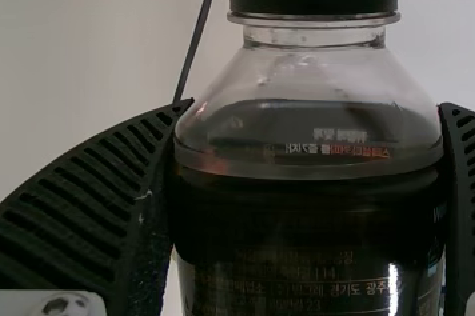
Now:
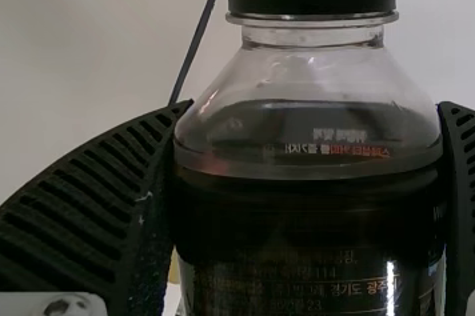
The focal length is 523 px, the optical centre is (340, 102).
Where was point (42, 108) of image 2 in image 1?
[47, 104]
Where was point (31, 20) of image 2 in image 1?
[32, 18]
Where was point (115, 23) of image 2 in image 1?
[115, 18]
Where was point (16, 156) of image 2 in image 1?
[25, 152]
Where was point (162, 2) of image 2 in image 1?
out of view
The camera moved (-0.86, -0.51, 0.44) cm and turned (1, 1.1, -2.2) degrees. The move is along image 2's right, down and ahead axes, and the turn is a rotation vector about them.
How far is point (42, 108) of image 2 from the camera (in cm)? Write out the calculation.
In image 1: (47, 104)
Lens distortion: small
With the camera's turn undone = (47, 104) rotated by (-1, -1.1, 2.2) degrees = (34, 102)
Disparity in x = 34 − 42 = -8 px, too small to triangulate
Estimated depth ≈ 38.7 cm
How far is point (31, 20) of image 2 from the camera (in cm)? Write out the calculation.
In image 1: (32, 18)
Lens distortion: small
With the camera's turn undone = (32, 18) rotated by (-1, -1.1, 2.2) degrees = (23, 14)
Disparity in x = 23 − 31 = -8 px, too small to triangulate
Estimated depth ≈ 34.9 cm
